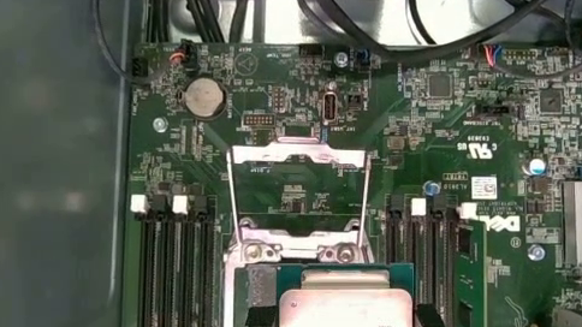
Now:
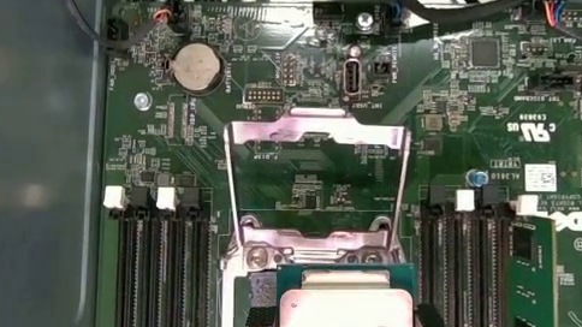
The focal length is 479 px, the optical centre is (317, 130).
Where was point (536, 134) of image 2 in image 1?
[481, 152]
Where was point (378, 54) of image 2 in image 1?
[352, 87]
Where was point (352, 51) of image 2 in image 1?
[330, 85]
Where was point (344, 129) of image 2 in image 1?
[321, 152]
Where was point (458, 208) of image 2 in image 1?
[413, 213]
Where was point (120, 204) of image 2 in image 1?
[143, 209]
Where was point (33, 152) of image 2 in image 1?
[78, 169]
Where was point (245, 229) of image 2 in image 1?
[243, 229]
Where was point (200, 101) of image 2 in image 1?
[206, 125]
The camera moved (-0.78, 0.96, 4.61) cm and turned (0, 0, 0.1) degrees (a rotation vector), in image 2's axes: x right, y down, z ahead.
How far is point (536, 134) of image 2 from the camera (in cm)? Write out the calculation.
Match in image 1: (481, 152)
Lens distortion: small
Corrected for the turn = (481, 152) rotated by (0, 0, -0.1) degrees = (481, 152)
Disparity in x = 481 - 536 = -55 px
Pixels from centre = 481 - 317 = 164 px
Depth = (focal length * move right - pixels from centre * move ahead) / disparity = (479 * (-0.78) - 164 * 4.61) / (-55) = (-373.62 - 756.04) / (-55) = -1129.66 / (-55) = 20.5 cm
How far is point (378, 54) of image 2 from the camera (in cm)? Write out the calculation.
Match in image 1: (352, 87)
Lens distortion: small
Corrected for the turn = (352, 87) rotated by (0, 0, -0.1) degrees = (352, 87)
Disparity in y = 87 - 54 = 33 px
Pixels from centre = 87 - 130 = -43 px
Depth = (focal length * move down - pixels from centre * move ahead) / disparity = (479 * 0.96 - (-43) * 4.61) / 33 = (459.84 - (-198.23)) / 33 = 658.07 / 33 = 19.9 cm
